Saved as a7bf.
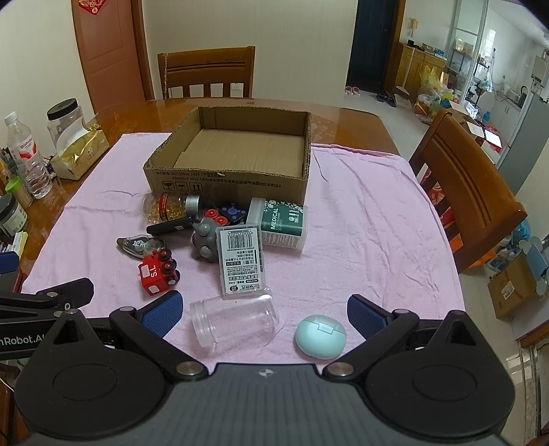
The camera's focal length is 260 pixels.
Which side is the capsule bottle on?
left
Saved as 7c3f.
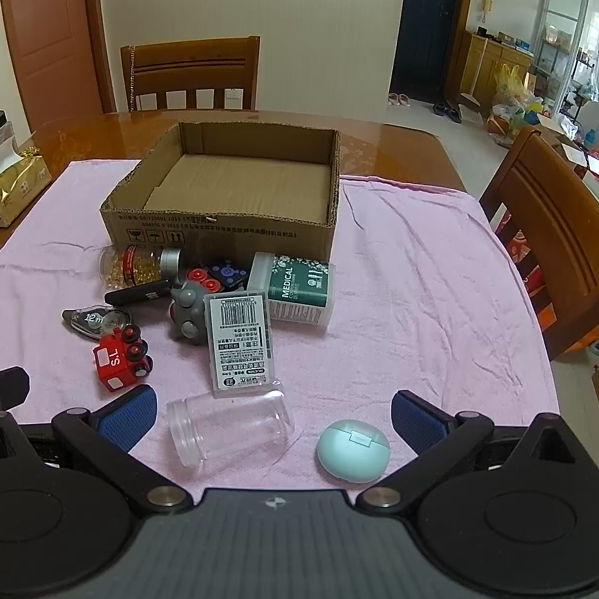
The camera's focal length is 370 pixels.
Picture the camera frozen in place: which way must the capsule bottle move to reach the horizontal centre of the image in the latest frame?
right
